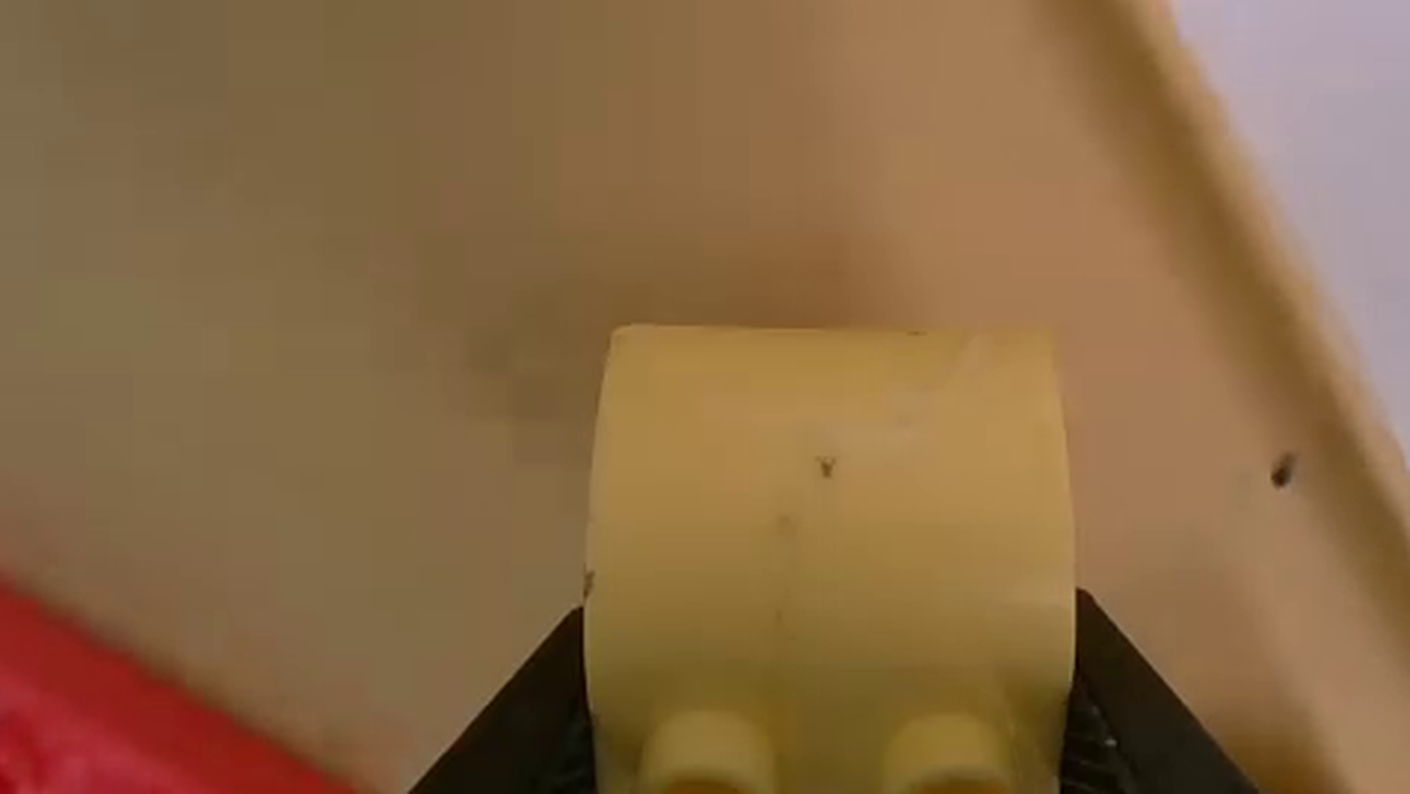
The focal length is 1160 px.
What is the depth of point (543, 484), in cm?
12.9
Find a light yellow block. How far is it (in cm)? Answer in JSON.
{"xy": [833, 525], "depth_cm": 7.7}
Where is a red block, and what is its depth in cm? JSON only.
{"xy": [42, 786], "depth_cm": 12.9}
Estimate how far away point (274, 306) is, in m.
0.123
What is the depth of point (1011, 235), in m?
0.118
